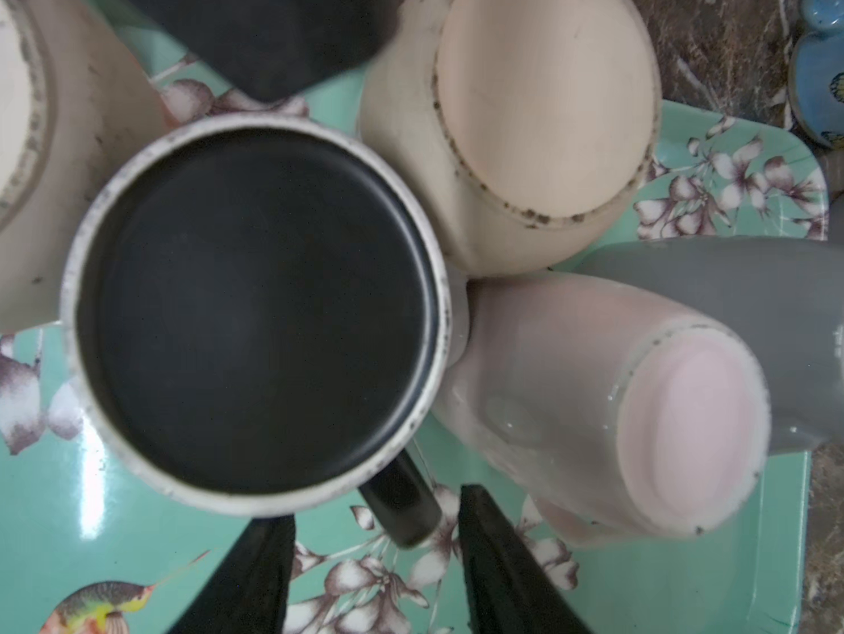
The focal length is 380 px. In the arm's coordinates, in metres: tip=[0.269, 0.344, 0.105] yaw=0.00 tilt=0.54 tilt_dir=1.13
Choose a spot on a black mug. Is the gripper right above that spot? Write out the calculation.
Black mug: pixel (254, 296)
Going straight down, the gripper lands at: (373, 497)
Gap right in the image ≈ -0.029 m
Gap up in the image ≈ 0.049 m
Image right, in the arm's axes = (cos(yaw), sin(yaw)) = (cos(0.00), sin(0.00)) = (1.000, 0.000)
Image up, in the arm's axes = (-sin(yaw), cos(yaw)) = (0.000, 1.000)
Move = gap right * image right + gap up * image up = -0.029 * (1.000, 0.000) + 0.049 * (0.000, 1.000) = (-0.029, 0.049) m
Target = tip + move = (0.269, 0.344) + (-0.029, 0.049) = (0.240, 0.393) m
Length of the move = sqrt((-0.029)^2 + 0.049^2) = 0.057 m
Lined up (within 0.02 m)? 0.057 >= 0.02, so no
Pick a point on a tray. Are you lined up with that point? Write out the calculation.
Tray: pixel (0, 528)
Going straight down, the gripper lands at: (373, 497)
Gap right in the image ≈ -0.132 m
Gap up in the image ≈ -0.038 m
Image right, in the arm's axes = (cos(yaw), sin(yaw)) = (cos(0.00), sin(0.00)) = (1.000, 0.000)
Image up, in the arm's axes = (-sin(yaw), cos(yaw)) = (0.000, 1.000)
Move = gap right * image right + gap up * image up = -0.132 * (1.000, 0.000) + (-0.038) * (0.000, 1.000) = (-0.132, -0.038) m
Target = tip + move = (0.269, 0.344) + (-0.132, -0.038) = (0.137, 0.306) m
Length of the move = sqrt((-0.132)^2 + (-0.038)^2) = 0.137 m
Lined up (within 0.02 m)? 0.137 >= 0.02, so no
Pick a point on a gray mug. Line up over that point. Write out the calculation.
Gray mug: pixel (822, 305)
Going straight down, the gripper lands at: (373, 497)
Gap right in the image ≈ 0.135 m
Gap up in the image ≈ 0.048 m
Image right, in the arm's axes = (cos(yaw), sin(yaw)) = (cos(0.00), sin(0.00)) = (1.000, 0.000)
Image up, in the arm's axes = (-sin(yaw), cos(yaw)) = (0.000, 1.000)
Move = gap right * image right + gap up * image up = 0.135 * (1.000, 0.000) + 0.048 * (0.000, 1.000) = (0.135, 0.048) m
Target = tip + move = (0.269, 0.344) + (0.135, 0.048) = (0.404, 0.392) m
Length of the move = sqrt(0.135^2 + 0.048^2) = 0.143 m
Already lined up (within 0.02 m)? 0.143 >= 0.02, so no
